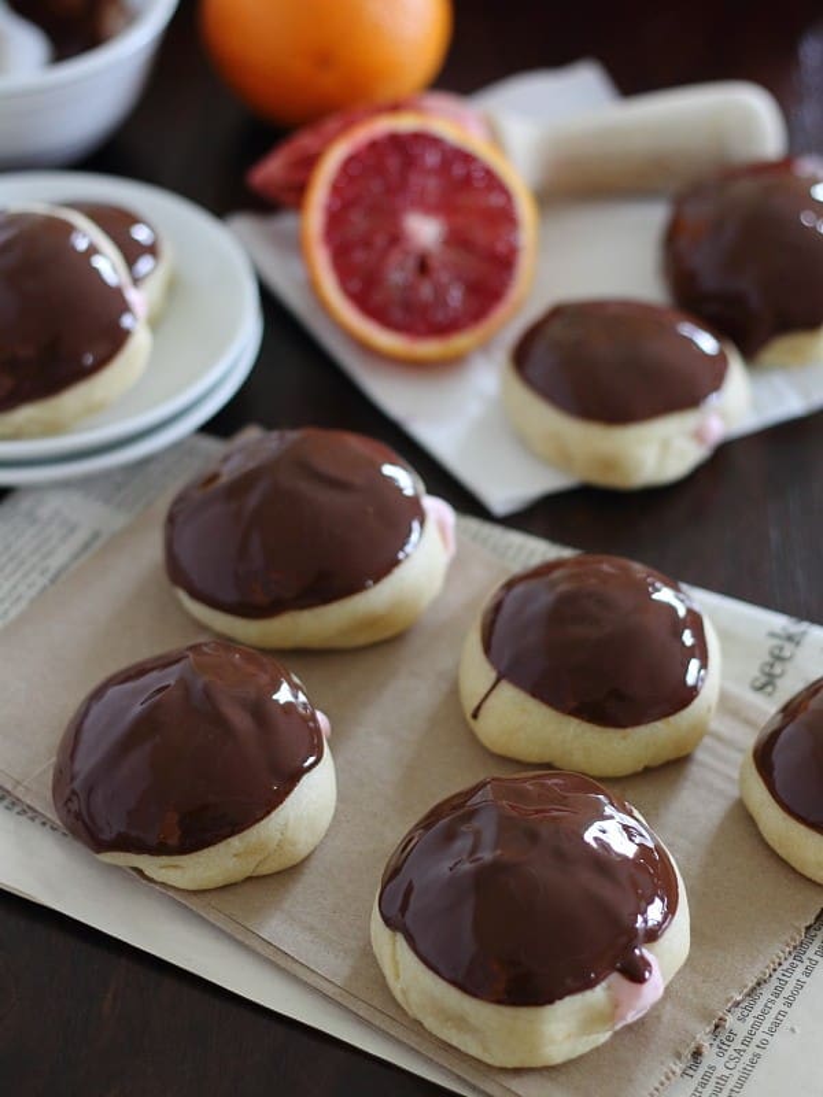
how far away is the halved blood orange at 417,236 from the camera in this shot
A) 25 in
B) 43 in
A

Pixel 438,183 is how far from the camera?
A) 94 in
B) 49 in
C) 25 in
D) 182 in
C

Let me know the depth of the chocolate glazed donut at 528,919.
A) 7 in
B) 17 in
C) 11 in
B

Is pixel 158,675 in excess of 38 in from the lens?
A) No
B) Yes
A

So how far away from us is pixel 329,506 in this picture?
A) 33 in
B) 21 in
B

